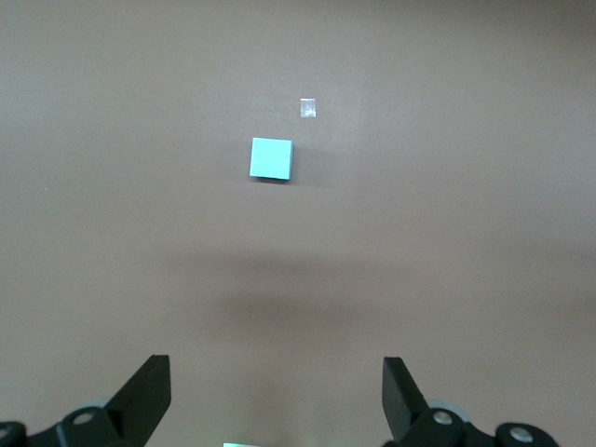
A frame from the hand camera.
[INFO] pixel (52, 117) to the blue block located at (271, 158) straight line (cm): 38.6
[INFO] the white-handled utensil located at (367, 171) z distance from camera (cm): No white-handled utensil in this image
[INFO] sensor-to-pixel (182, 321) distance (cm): 66.1
